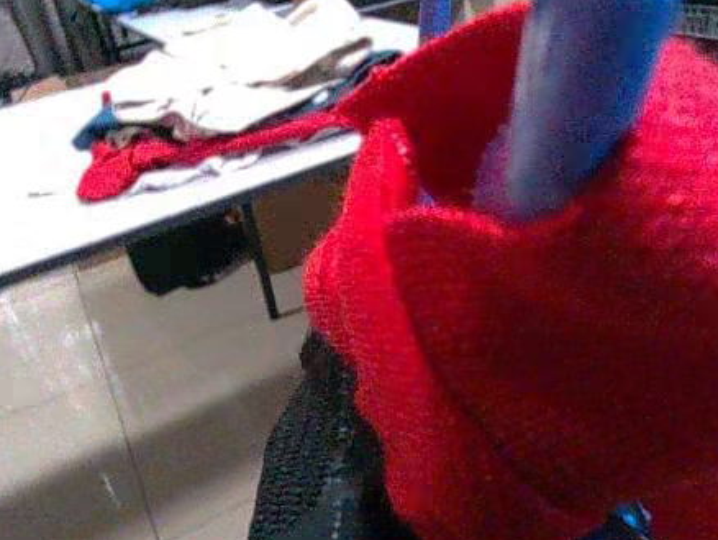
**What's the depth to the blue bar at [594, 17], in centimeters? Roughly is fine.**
Its depth is about 5cm.

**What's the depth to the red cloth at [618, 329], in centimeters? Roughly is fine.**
Its depth is about 5cm.

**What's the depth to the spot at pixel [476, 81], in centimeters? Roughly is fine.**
Its depth is about 6cm.

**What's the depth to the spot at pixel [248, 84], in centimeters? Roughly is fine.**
Its depth is about 86cm.

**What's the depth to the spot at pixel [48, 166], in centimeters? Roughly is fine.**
Its depth is about 91cm.

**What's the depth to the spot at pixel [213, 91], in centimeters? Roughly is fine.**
Its depth is about 86cm.

